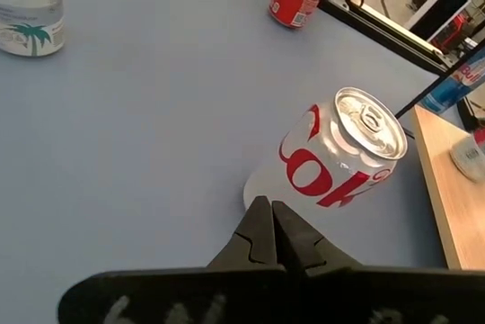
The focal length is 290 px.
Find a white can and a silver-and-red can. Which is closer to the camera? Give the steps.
White can: pixel (21, 22), depth ≈ 21.7 cm
Silver-and-red can: pixel (342, 148), depth ≈ 16.7 cm
Depths: 16.7 < 21.7
Closer to the camera: silver-and-red can
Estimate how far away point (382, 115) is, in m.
0.187
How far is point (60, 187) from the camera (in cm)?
19.9
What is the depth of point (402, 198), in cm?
34.9
